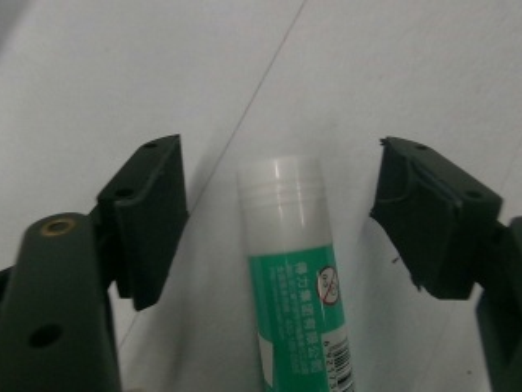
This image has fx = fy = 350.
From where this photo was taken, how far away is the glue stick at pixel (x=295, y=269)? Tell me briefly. The depth is 3.6 inches.
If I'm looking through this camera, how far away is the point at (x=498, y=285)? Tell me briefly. Around 2.9 inches.
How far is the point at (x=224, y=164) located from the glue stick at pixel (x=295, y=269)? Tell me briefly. Best guess: 1.8 inches.
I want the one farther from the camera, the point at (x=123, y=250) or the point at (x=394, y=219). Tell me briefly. Farther: the point at (x=394, y=219)
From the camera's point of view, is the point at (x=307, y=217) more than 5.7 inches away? no
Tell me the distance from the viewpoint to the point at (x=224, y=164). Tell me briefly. I'd estimate 4.7 inches.
